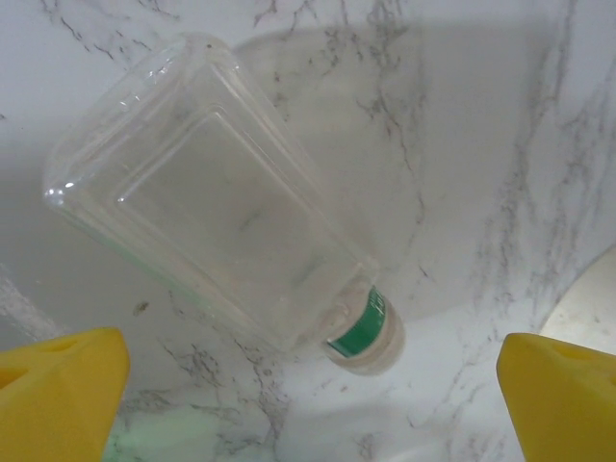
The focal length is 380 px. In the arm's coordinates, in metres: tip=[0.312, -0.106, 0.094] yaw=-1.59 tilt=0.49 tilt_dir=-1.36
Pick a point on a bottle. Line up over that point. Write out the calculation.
Bottle: at (232, 170)
Where the gripper would land: (225, 231)
Offset right in the picture ≈ 0.005 m
Offset up in the picture ≈ 0.026 m
Picture right, in the arm's axes = (cos(yaw), sin(yaw)) = (cos(-1.59), sin(-1.59)) = (-0.019, -1.000)
Picture up, in the arm's axes = (-sin(yaw), cos(yaw)) = (1.000, -0.019)
Move = offset right × picture right + offset up × picture up = 0.005 × (-0.019, -1.000) + 0.026 × (1.000, -0.019) = (0.026, -0.005) m
New position = tip + move = (0.312, -0.106) + (0.026, -0.005) = (0.338, -0.111) m
Length of the move = √(0.026² + (-0.005)²) = 0.026 m
Lined up before the move (within 0.02 m)? 0.026 ≥ 0.02, so no
